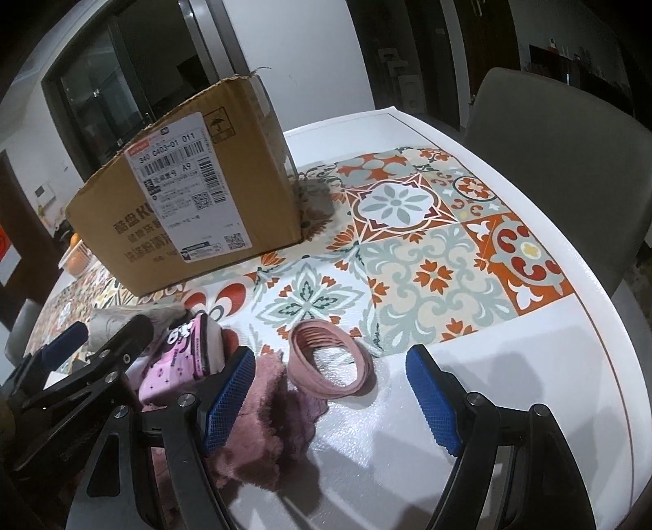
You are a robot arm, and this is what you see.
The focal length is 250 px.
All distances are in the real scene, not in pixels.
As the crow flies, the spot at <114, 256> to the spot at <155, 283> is 58 mm.
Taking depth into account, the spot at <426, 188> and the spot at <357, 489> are 256 mm apart.
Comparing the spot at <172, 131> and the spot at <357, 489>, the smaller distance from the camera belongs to the spot at <357, 489>.
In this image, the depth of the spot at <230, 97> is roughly 120 mm.
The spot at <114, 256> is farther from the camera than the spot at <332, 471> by 91 mm.
